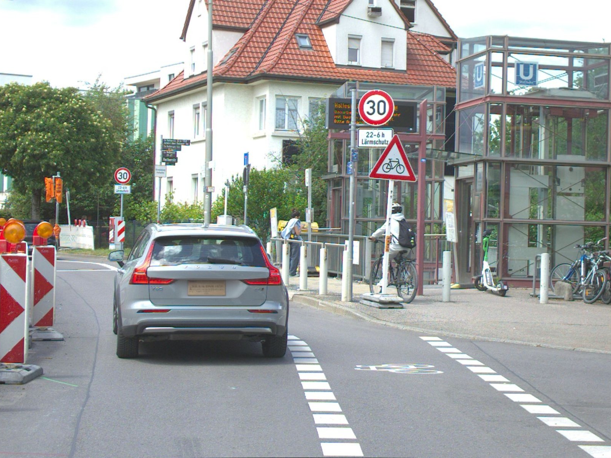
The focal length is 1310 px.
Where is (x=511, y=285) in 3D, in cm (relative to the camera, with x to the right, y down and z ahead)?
(370, 101, 2353)

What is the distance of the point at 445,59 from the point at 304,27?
6659 millimetres

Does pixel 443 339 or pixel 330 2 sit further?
pixel 330 2

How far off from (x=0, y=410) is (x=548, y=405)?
464 cm

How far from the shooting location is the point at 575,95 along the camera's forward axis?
2604cm

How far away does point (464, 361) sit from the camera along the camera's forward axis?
1478 centimetres

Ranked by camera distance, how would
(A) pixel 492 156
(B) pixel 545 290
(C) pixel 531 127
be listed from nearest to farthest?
(B) pixel 545 290, (A) pixel 492 156, (C) pixel 531 127

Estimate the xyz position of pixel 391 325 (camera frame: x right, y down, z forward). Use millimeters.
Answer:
(1260, 1401, 19048)

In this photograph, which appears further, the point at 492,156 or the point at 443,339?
the point at 492,156

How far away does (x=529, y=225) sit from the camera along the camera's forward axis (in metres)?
25.8

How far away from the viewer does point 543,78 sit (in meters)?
25.6

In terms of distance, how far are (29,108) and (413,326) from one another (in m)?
40.4

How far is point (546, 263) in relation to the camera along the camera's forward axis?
77.7 ft

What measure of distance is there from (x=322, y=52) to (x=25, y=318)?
4457 cm

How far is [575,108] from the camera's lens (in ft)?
85.7

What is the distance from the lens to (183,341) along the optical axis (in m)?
13.4

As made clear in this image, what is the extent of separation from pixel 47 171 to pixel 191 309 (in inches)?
1735

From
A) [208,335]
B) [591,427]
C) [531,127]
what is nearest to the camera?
[591,427]

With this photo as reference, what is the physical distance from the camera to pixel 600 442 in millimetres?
9377

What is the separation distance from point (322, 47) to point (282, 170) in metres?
13.0

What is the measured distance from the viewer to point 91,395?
37.3ft

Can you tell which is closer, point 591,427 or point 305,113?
point 591,427

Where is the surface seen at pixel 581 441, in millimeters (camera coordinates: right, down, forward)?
(1989, 1520, 9445)
